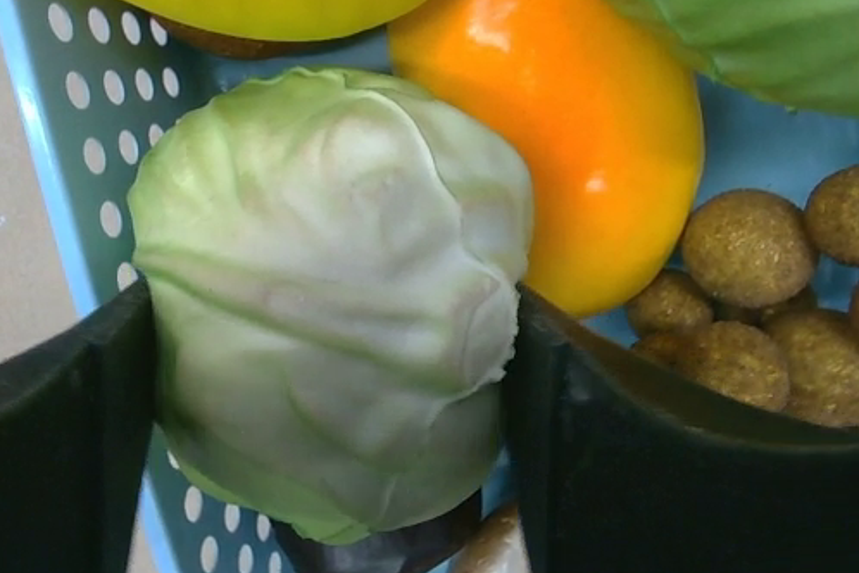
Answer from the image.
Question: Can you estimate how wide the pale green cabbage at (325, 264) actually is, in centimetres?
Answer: about 6.5 cm

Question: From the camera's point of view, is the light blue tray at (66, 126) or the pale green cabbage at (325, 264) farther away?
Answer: the light blue tray

